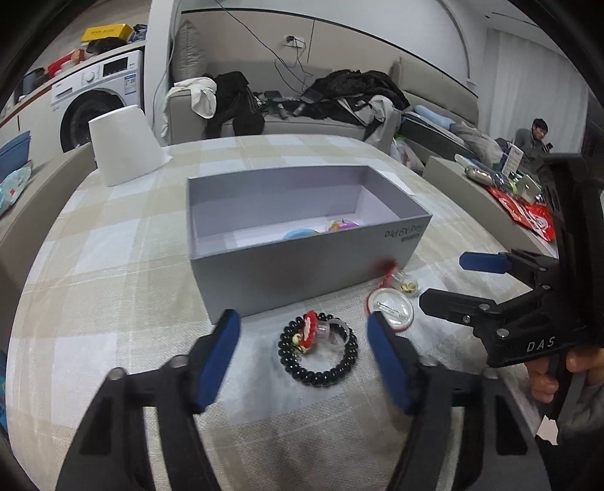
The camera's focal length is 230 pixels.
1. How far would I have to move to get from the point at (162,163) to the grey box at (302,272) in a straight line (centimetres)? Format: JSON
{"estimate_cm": 35.3}
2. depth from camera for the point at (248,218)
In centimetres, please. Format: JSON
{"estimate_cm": 21.6}
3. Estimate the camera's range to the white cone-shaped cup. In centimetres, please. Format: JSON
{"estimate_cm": 25.5}
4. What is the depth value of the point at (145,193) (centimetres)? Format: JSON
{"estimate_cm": 26.0}
